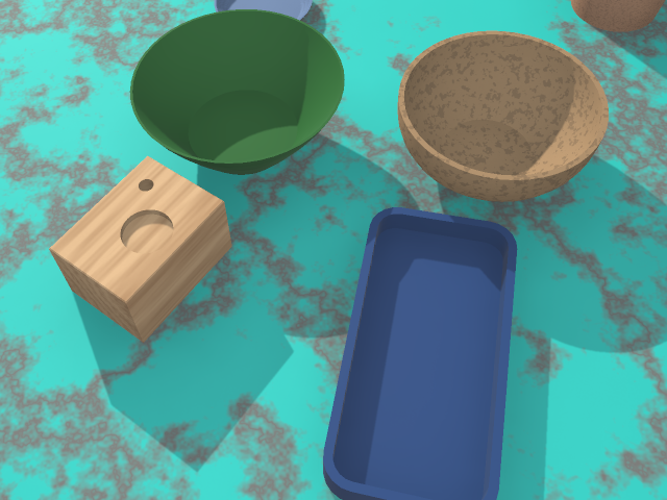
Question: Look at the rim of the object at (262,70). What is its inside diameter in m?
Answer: 0.096

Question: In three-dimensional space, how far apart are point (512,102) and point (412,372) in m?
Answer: 0.153

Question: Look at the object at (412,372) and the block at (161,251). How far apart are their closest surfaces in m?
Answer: 0.060

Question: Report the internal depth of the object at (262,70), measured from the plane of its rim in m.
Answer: 0.033

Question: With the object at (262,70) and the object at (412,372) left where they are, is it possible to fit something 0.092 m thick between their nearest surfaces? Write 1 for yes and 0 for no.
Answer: 0

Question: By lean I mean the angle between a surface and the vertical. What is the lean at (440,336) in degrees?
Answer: 90

